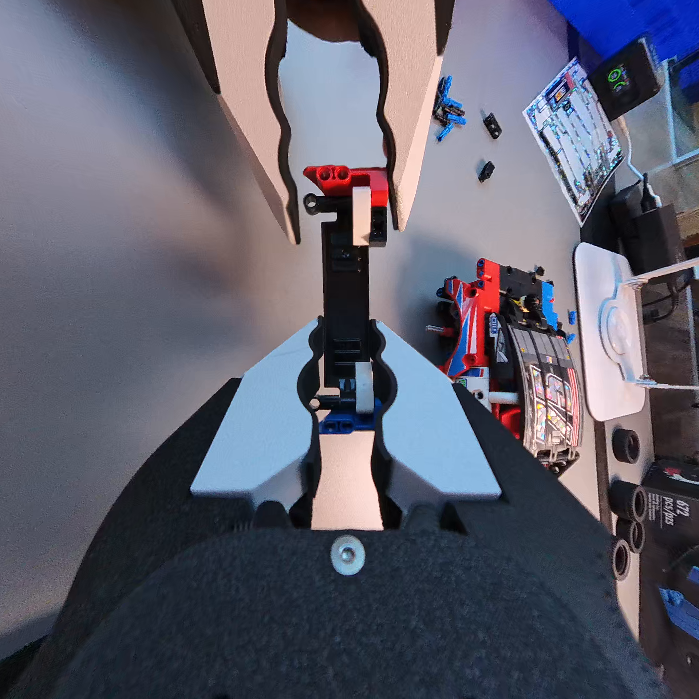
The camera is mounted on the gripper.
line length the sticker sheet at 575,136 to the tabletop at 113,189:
52.1 cm.
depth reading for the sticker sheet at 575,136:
38.7 cm.
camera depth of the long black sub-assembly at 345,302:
15.1 cm.
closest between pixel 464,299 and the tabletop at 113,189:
The tabletop at 113,189.
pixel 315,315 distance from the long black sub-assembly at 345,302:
5.1 cm.
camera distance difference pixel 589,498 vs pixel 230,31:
24.0 cm.
